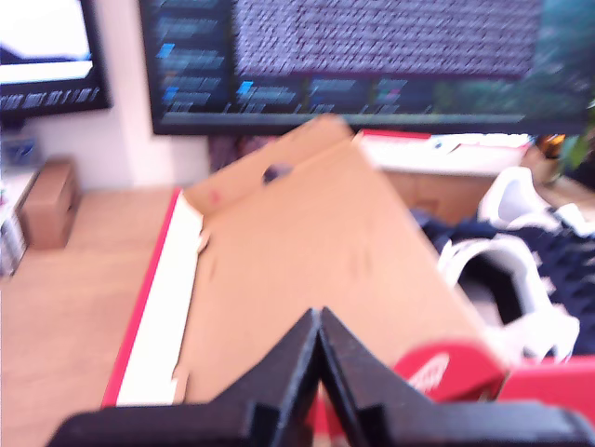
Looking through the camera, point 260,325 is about 12in away.
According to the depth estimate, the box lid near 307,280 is 12in from the camera.
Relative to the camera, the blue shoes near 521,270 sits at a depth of 12in.
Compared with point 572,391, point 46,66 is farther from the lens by 11in.
